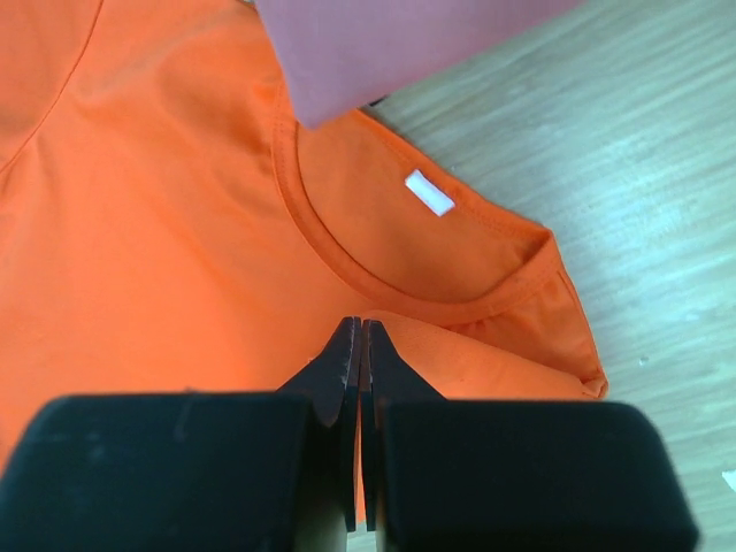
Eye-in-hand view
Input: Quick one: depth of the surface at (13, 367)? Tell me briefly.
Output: Depth: 359 mm.
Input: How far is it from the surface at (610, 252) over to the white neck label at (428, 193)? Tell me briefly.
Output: About 101 mm apart.
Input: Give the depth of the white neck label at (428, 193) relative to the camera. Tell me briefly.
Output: It's about 246 mm away.
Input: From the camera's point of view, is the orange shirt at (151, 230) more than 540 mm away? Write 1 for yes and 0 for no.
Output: 0
